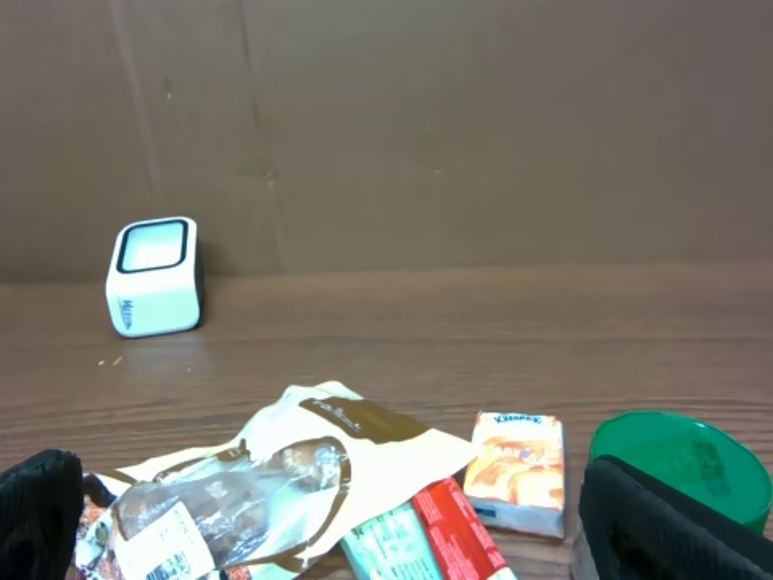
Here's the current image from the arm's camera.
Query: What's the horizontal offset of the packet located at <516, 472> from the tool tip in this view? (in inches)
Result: right: 4 inches
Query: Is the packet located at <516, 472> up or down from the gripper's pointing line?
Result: down
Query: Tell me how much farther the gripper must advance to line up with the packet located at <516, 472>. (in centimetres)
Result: 15 centimetres
